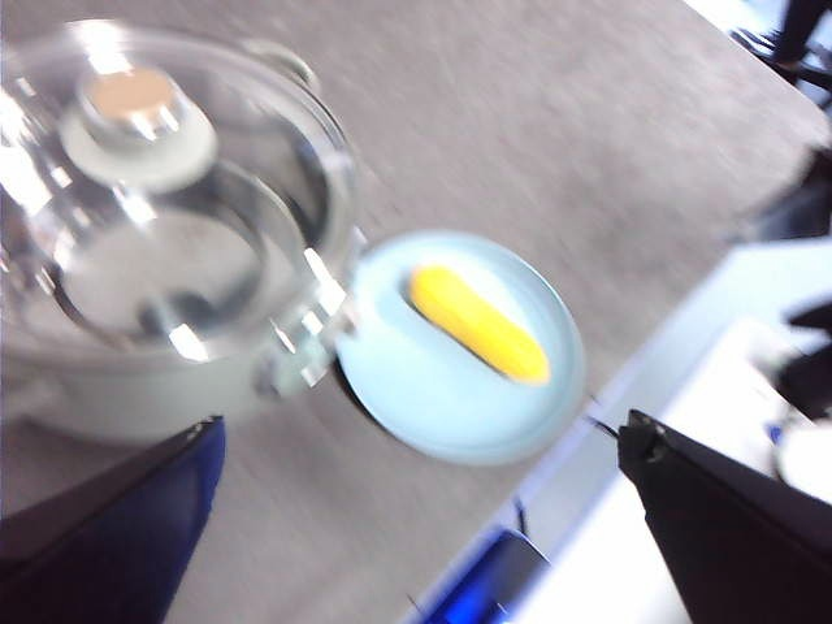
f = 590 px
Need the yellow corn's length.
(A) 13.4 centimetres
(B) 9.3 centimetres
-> (A) 13.4 centimetres
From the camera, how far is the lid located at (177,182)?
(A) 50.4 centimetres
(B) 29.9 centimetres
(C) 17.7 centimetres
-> (B) 29.9 centimetres
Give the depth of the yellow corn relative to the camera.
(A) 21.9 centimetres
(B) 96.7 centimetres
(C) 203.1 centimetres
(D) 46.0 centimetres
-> (D) 46.0 centimetres
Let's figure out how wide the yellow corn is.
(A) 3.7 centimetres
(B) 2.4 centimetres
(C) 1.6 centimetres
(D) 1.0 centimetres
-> (A) 3.7 centimetres
